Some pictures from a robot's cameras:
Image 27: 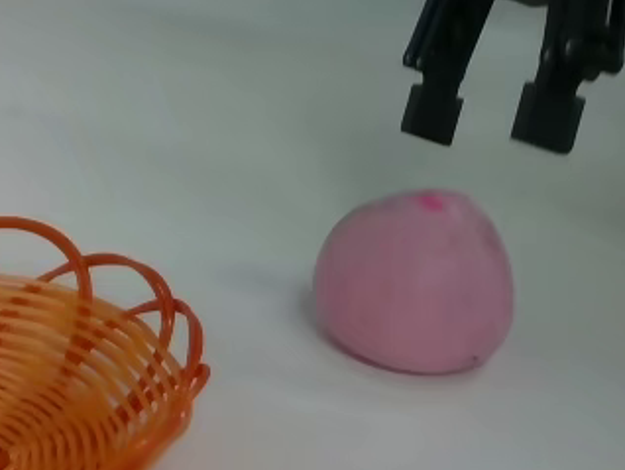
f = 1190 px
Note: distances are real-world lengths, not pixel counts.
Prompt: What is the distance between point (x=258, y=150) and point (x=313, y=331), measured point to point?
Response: I'd say 14.7 cm.

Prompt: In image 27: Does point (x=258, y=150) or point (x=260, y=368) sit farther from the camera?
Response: Point (x=258, y=150) is farther.

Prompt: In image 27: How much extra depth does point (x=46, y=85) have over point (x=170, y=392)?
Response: That's about 24.2 cm.

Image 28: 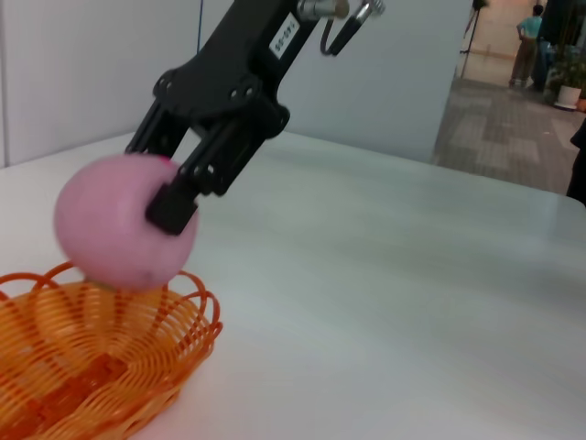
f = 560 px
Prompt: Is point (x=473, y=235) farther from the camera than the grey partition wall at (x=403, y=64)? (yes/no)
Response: No

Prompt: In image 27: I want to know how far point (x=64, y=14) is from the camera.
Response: It's about 64.2 cm away.

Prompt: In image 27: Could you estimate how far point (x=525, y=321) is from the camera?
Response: It's roughly 40.3 cm from the lens.

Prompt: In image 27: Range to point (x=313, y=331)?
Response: Its depth is about 37.9 cm.

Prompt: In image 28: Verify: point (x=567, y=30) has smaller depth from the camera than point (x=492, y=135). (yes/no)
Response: No

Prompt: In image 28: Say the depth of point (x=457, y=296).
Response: Roughly 42.6 cm.

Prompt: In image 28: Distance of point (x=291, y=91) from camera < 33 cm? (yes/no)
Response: No

